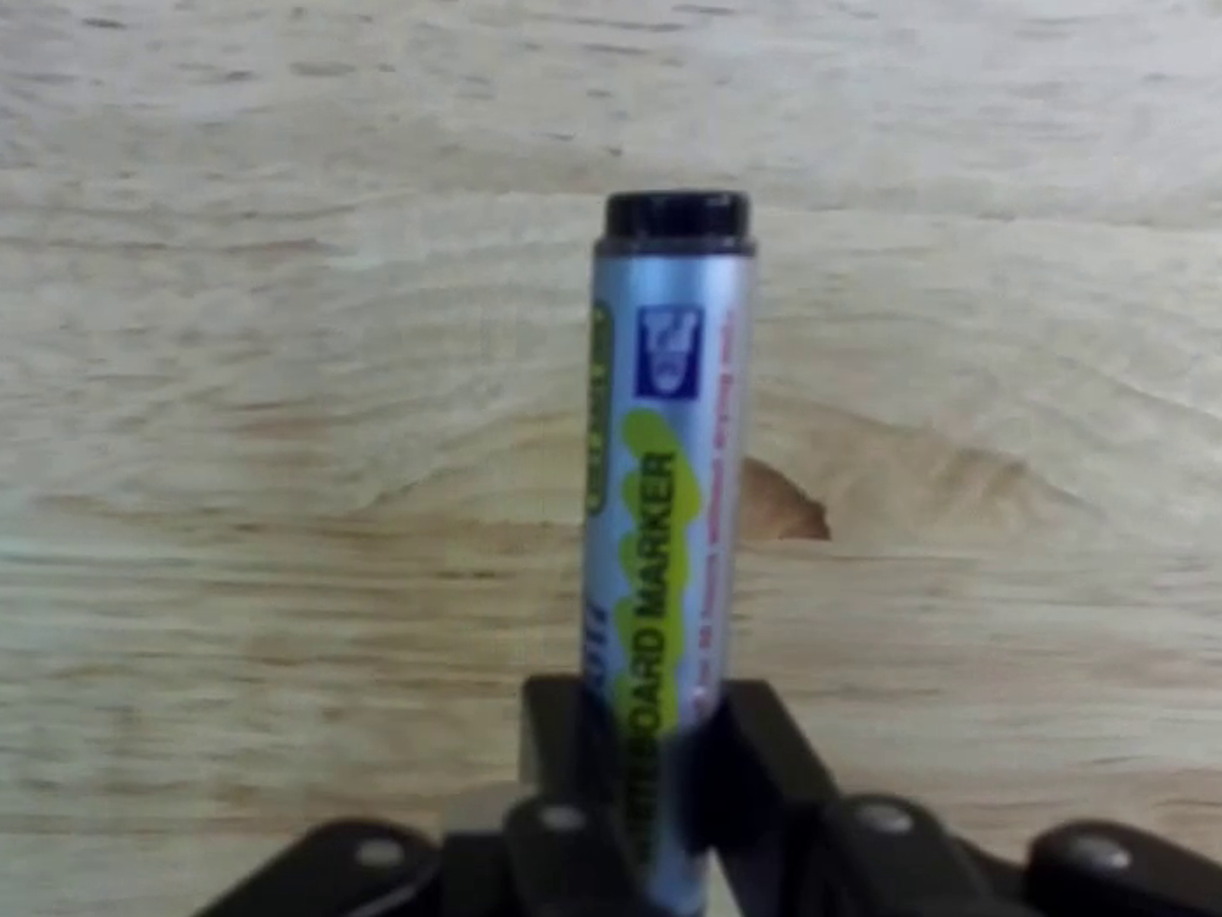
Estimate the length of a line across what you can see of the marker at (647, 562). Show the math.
Physical size ≈ 1.7 cm
Endpoints: (584, 559), (731, 567)
Apparent size = √((731 − 584)² + (567 − 559)²) = 147 px
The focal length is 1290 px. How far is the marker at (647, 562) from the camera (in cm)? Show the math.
Distance = focal length × physical size ÷ apparent size = 1290 × 1.7 ÷ 147 = 14.9 cm
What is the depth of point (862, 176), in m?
0.193
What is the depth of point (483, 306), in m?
0.199
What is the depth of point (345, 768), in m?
0.222
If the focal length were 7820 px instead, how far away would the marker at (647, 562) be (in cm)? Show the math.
Distance = focal length × physical size ÷ apparent size = 7820 × 1.7 ÷ 147 = 90.4 cm
